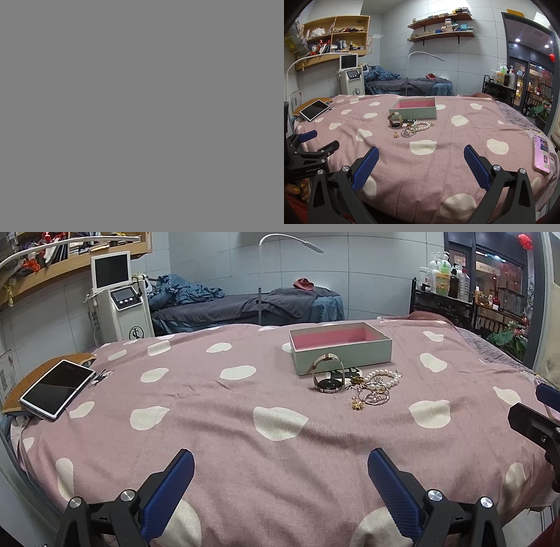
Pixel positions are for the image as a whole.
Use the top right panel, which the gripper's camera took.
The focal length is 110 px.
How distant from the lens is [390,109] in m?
0.430

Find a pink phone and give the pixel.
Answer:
(541, 154)

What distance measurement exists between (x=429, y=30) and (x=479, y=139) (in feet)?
6.454

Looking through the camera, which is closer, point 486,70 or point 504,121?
point 504,121

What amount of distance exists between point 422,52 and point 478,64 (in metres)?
0.791

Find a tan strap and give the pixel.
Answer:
(396, 120)

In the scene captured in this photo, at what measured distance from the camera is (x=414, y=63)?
189.6 centimetres

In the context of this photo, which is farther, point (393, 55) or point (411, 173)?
point (393, 55)

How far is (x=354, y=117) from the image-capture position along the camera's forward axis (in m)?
0.437

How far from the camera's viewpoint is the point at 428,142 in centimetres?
27.5

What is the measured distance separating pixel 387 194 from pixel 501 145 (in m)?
0.299

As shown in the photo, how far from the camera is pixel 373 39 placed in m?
2.205

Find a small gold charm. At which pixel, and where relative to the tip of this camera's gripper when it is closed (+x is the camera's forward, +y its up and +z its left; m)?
[395, 134], offset (0.198, -0.024, 0.084)

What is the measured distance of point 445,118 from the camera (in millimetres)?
418

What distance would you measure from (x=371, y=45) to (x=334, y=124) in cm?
298.0

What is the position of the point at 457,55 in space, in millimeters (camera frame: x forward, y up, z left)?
(1329, 913, -541)

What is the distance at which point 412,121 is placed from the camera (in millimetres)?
416

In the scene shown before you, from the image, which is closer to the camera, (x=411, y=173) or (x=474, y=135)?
(x=411, y=173)

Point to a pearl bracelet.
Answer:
(422,126)

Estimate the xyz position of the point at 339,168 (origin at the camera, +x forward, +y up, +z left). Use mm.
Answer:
(188, -137, 214)

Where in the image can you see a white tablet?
[314, 109]

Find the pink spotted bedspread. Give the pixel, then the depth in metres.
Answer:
(439, 164), 0.204 metres

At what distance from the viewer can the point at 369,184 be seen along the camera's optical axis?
0.165m
